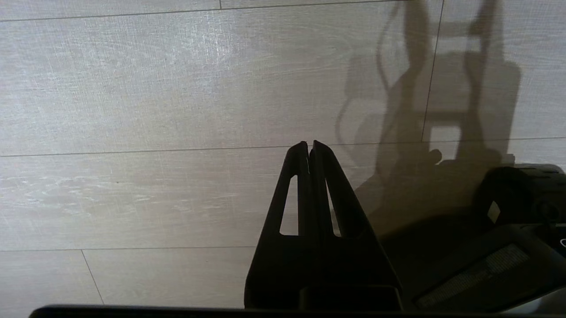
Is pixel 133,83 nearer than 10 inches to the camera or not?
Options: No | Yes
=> No
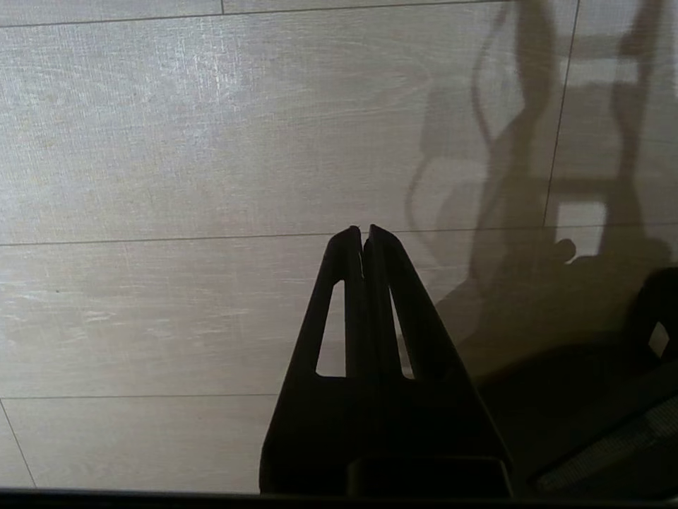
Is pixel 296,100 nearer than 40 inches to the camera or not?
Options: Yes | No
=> Yes
